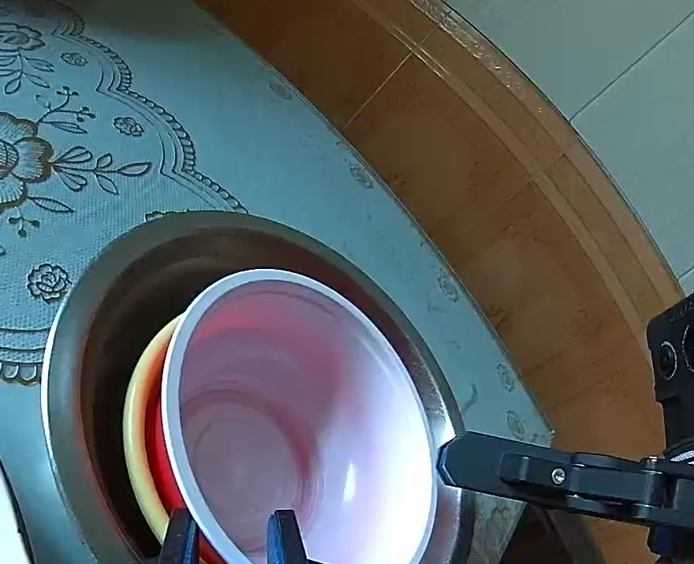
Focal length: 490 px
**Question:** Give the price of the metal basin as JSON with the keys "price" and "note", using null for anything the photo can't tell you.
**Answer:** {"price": null, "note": "The photo doesn't show what the basin cost."}

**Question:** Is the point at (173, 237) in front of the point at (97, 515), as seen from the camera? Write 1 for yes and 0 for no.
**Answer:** 0

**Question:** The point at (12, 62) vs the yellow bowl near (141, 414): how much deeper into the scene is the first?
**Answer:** Close to 14.1 cm.

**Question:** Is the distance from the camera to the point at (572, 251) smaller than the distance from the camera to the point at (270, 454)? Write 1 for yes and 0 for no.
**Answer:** 0

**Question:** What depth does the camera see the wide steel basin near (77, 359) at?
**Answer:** Roughly 11.5 cm from the viewpoint.

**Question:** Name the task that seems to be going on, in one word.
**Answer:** Stacking

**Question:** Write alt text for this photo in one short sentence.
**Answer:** Robot grippers reach toward nested bowls on a table with a patterned cover.

